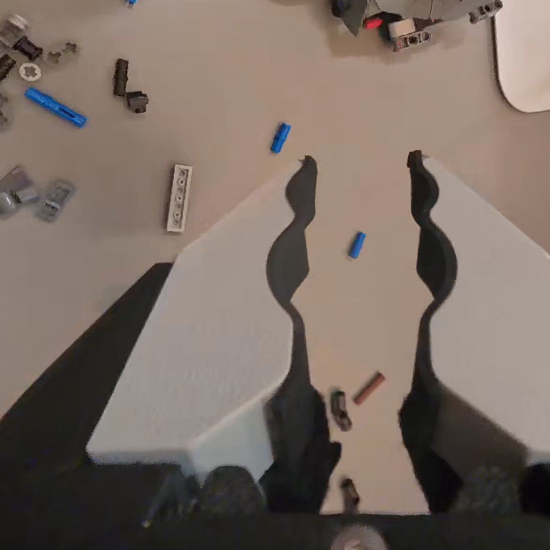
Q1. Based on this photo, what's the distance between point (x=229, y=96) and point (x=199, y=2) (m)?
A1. Around 0.046 m, point to point.

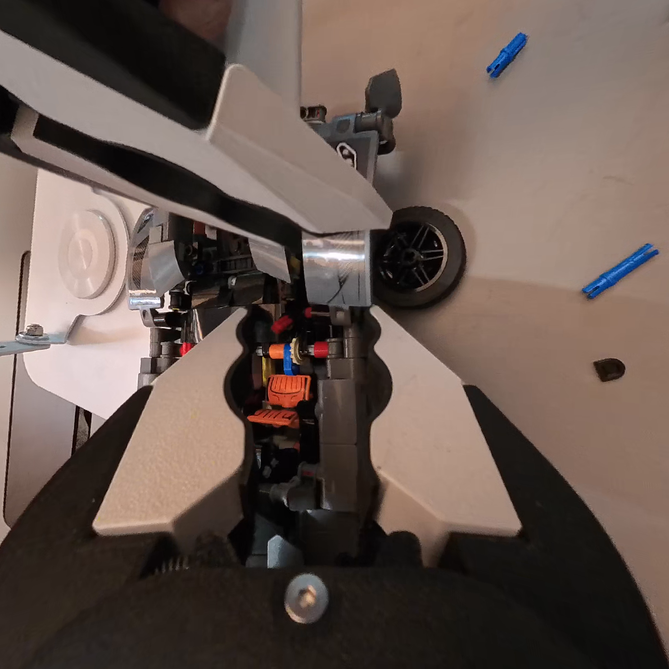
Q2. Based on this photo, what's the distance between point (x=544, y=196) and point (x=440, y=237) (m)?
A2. Around 0.042 m, point to point.

